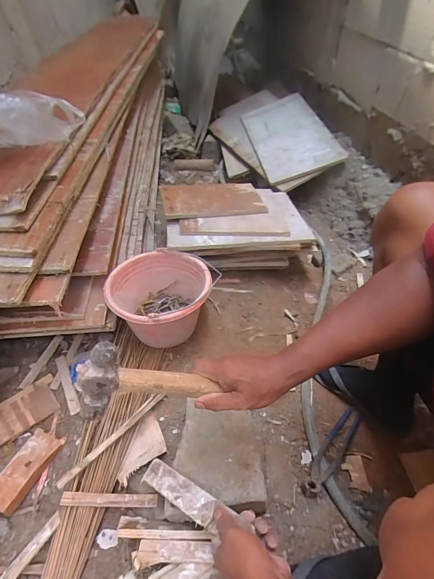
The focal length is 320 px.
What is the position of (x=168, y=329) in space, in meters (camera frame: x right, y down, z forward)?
(-0.112, 0.093, 0.734)

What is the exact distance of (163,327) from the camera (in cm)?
72.2

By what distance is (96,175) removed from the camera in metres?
0.907

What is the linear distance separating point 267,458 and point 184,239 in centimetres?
58.0

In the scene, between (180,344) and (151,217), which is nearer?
(180,344)

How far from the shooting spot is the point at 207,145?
1.730 metres

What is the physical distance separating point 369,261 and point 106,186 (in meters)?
0.923

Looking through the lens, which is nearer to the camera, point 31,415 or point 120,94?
point 31,415

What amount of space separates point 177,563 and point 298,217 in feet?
2.951

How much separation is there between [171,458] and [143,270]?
18.43 inches

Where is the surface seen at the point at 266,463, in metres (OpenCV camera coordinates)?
(0.101, 0.353, 0.643)

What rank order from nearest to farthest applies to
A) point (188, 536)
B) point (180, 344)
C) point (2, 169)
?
point (188, 536), point (2, 169), point (180, 344)

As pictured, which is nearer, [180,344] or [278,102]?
[180,344]

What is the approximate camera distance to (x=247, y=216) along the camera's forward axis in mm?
969

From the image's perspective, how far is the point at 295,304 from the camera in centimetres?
100.3

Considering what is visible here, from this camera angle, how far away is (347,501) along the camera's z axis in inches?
24.00

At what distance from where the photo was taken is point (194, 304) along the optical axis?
718mm

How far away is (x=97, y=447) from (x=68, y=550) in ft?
0.507

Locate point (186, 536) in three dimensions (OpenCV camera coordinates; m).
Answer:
(-0.049, 0.398, 0.513)

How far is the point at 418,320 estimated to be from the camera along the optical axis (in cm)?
37.2

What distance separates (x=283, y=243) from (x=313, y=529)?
661mm

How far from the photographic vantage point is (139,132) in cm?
143.0

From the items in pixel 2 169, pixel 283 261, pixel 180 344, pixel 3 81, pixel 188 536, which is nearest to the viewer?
pixel 188 536
